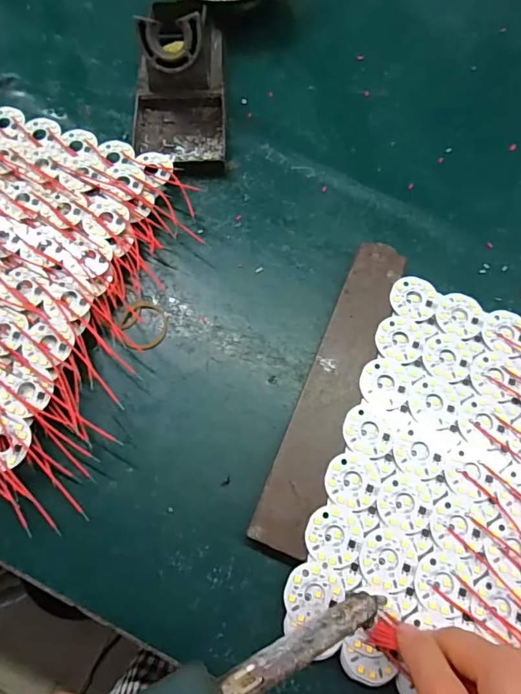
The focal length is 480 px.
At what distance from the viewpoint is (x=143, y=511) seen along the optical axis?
285mm

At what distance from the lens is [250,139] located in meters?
0.372

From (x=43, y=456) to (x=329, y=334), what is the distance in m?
0.186

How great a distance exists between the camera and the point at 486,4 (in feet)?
2.538

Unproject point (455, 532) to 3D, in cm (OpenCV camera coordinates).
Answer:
(10.7, 10.2, 26.6)

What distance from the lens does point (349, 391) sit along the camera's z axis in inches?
11.50

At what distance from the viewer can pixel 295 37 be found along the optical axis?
0.415 metres

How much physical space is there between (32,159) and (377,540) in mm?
340

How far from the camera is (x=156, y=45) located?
13.00 inches

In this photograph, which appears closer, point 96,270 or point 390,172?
point 96,270

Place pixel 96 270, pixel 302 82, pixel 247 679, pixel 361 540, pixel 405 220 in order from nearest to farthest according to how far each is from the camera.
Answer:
pixel 247 679, pixel 361 540, pixel 96 270, pixel 405 220, pixel 302 82

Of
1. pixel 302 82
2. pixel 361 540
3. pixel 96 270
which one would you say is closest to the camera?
pixel 361 540

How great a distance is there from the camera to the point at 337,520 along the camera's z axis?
0.879 ft

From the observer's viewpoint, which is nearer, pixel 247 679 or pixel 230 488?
pixel 247 679

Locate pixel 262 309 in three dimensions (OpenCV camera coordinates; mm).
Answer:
(2, -26, 328)

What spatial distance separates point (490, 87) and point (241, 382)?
32.2 centimetres

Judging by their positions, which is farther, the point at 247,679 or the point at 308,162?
the point at 308,162

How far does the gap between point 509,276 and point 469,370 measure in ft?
0.285

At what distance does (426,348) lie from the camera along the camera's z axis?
0.985 ft

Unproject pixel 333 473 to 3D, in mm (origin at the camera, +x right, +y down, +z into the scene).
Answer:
(42, 72, 276)

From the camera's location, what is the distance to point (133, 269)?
32.1 cm

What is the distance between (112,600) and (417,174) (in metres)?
0.349

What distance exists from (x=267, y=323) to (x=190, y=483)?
0.113 m
